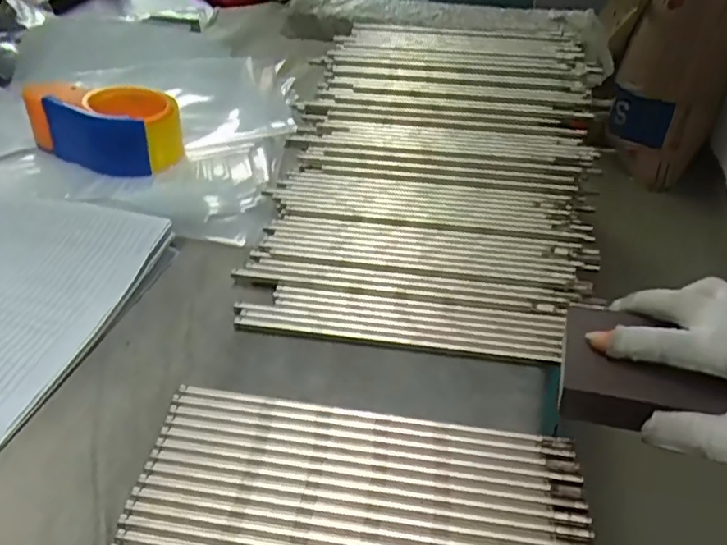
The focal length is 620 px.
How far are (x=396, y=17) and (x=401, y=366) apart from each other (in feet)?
2.101

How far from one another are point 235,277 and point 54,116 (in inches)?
10.43

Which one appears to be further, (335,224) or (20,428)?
(335,224)

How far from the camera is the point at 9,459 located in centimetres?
35.2

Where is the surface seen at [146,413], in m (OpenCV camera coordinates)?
(-0.132, 0.086, 0.374)

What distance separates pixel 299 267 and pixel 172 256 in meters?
0.112

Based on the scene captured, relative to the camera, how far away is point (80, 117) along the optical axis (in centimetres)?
56.7

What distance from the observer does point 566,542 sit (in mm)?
307

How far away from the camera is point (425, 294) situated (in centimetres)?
45.2

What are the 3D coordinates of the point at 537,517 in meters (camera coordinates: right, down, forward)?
(0.089, 0.125, 0.315)

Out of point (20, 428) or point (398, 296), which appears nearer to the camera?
point (20, 428)

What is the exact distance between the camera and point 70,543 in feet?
1.025

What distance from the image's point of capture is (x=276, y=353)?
1.375ft

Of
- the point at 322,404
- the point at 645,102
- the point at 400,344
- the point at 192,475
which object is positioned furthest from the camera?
the point at 645,102

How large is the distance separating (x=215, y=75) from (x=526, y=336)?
565 mm

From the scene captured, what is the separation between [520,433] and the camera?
14.01 inches

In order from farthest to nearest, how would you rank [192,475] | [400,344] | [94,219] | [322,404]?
[94,219] → [400,344] → [322,404] → [192,475]

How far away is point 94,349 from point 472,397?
0.252 meters

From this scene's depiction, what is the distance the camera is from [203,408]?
0.374m

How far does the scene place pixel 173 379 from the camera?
0.396 meters

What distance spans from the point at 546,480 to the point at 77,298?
1.099 ft

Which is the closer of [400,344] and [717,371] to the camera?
[717,371]

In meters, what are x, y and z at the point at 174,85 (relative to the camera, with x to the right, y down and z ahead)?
(-0.246, -0.243, 0.802)
